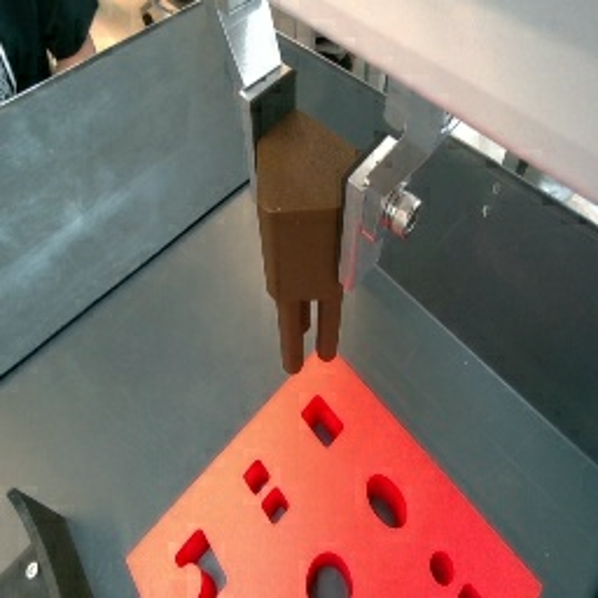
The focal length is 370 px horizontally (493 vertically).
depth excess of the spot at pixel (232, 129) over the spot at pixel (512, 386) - 180 millimetres.
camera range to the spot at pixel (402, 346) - 428 millimetres.
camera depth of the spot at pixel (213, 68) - 556 millimetres.
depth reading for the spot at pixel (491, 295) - 373 millimetres.
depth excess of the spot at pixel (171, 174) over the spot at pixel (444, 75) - 459 millimetres.
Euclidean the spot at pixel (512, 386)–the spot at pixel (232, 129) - 468 millimetres.
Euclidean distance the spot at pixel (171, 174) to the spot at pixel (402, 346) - 368 millimetres.
